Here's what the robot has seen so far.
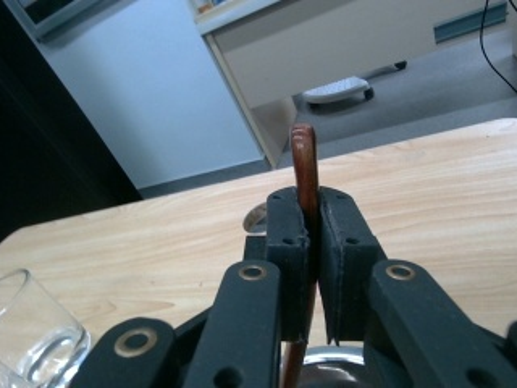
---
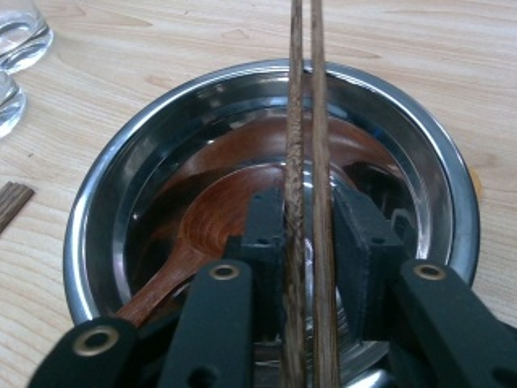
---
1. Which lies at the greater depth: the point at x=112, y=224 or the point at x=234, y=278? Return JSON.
{"estimate": "point at x=112, y=224"}
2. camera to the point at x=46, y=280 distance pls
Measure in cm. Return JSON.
{"estimate_cm": 17.4}
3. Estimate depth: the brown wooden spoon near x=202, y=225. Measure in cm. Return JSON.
{"estimate_cm": 13.6}
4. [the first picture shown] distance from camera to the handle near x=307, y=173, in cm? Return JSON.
{"estimate_cm": 9.8}
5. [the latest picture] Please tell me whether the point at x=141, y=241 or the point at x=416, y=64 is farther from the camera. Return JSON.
{"estimate": "point at x=416, y=64"}
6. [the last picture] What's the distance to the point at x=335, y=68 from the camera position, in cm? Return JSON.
{"estimate_cm": 13.5}
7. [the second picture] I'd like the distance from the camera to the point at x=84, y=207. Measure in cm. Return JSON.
{"estimate_cm": 12.8}
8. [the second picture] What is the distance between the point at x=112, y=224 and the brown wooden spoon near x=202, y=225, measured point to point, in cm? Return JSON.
{"estimate_cm": 3.3}
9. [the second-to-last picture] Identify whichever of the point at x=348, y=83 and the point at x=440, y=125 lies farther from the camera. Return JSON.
{"estimate": "point at x=348, y=83"}
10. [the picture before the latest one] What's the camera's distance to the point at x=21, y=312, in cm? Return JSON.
{"estimate_cm": 26.5}
